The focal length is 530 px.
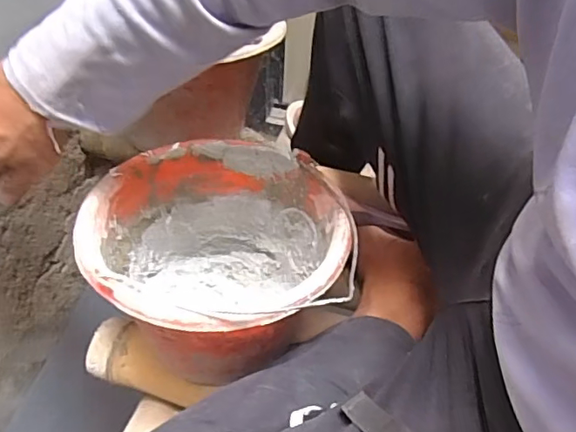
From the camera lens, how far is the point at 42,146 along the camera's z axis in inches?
16.19

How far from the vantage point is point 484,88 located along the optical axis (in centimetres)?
47.7

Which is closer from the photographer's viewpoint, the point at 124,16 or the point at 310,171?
the point at 124,16

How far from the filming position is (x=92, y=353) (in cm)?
55.2

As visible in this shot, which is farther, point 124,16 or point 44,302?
point 44,302

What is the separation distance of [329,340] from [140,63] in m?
0.290

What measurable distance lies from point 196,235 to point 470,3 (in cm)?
40.1

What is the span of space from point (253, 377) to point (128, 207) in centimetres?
21.4

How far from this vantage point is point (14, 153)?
1.329 feet

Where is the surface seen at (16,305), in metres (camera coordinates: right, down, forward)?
(-0.319, 0.105, 0.630)

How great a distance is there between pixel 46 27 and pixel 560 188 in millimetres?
349

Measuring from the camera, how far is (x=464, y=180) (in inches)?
18.06

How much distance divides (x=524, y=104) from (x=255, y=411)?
0.344m

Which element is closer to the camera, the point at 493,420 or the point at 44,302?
the point at 493,420

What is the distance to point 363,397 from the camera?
396 mm

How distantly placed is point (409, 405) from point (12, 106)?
367 millimetres

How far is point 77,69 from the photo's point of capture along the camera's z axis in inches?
14.90

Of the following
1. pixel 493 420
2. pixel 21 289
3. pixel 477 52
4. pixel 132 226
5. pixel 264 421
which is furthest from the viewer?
pixel 21 289

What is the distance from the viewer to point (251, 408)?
1.322ft

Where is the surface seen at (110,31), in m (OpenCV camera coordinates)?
(-0.123, -0.127, 0.369)

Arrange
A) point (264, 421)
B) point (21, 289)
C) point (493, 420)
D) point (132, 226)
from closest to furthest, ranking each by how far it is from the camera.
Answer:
point (493, 420) → point (264, 421) → point (132, 226) → point (21, 289)

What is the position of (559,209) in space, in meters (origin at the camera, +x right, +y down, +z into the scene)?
(0.124, -0.003, 0.242)

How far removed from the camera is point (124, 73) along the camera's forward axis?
1.294 feet
